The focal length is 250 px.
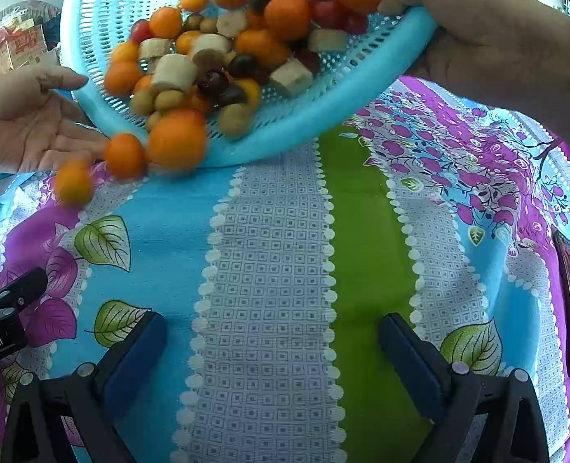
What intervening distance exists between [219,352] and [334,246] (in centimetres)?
7.5

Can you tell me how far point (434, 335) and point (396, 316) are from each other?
29 mm

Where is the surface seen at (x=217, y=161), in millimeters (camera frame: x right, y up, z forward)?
(-47, 50, 170)

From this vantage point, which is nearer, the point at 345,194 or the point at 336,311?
the point at 336,311

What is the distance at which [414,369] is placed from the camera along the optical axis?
0.068m

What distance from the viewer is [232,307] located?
0.345 feet

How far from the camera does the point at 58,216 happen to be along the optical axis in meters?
0.134

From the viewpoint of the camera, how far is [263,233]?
5.18 inches

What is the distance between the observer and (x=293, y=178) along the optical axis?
16.8 centimetres

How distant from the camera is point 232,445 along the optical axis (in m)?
0.065

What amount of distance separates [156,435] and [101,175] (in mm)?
192

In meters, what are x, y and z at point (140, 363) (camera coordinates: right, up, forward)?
(-0.051, -0.047, 0.070)

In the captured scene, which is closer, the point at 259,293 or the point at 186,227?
the point at 259,293

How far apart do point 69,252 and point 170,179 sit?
0.291 feet

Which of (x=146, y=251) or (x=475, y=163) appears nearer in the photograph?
(x=146, y=251)

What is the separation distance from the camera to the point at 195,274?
11.5 cm

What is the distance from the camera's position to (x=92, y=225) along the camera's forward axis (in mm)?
120
